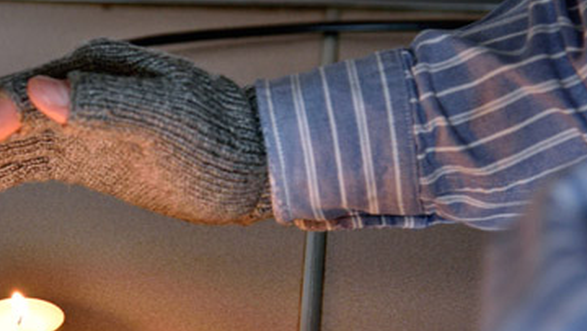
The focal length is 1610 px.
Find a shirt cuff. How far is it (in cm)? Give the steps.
Pixel: (343, 145)
Edge pixels: (328, 66), (357, 227)
Size in pixels = √((357 − 328)² + (227 − 66)²) = 164 px
Real size ≈ 7.4 cm
Depth = focal length × real size / size in pixels = 1610 × 7.4 / 164 = 72.6 cm
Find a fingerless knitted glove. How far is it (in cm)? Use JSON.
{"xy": [141, 137], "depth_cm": 68.1}
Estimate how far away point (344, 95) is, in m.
0.723
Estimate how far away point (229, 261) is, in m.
0.739
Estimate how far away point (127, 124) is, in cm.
67.3
